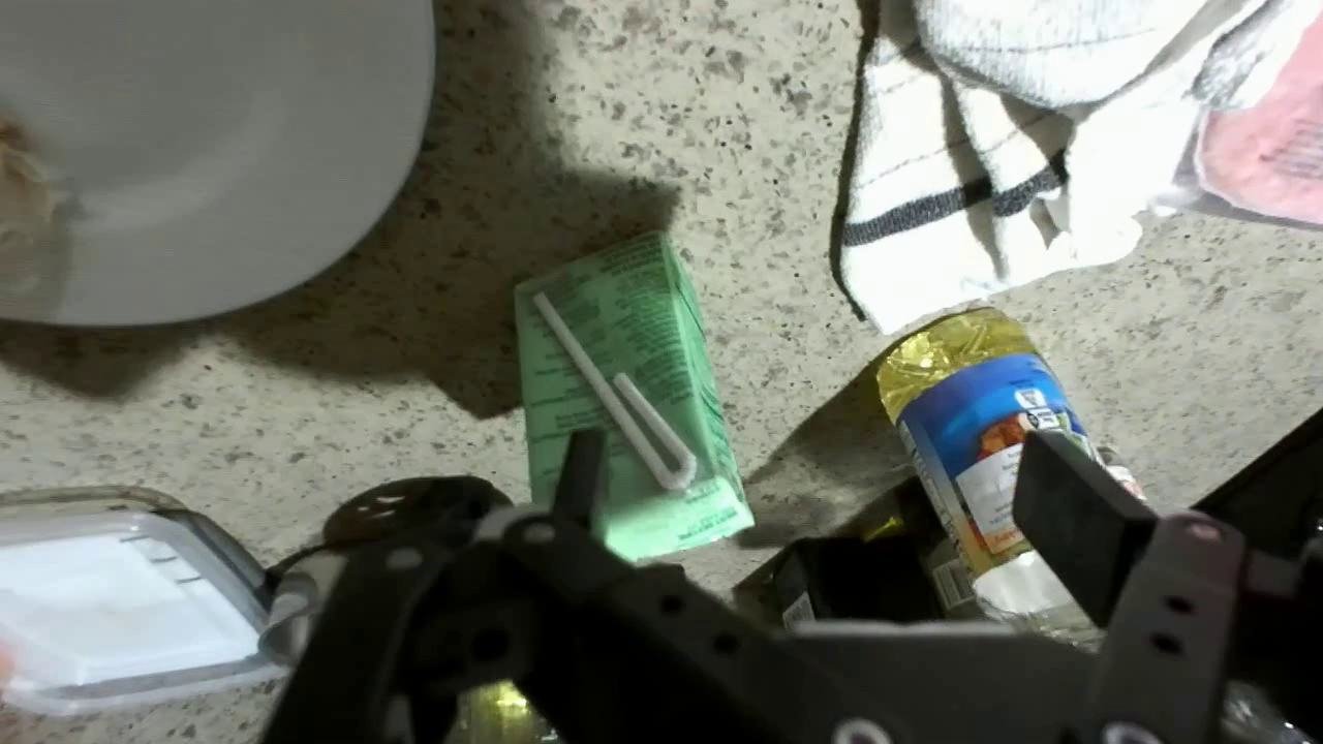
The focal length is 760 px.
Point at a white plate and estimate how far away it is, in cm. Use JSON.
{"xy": [222, 115], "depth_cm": 21.8}
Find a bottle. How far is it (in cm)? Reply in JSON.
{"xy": [966, 383], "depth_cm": 33.5}
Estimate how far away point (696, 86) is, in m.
0.24
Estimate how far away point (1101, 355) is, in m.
0.41
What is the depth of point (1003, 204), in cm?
27.6
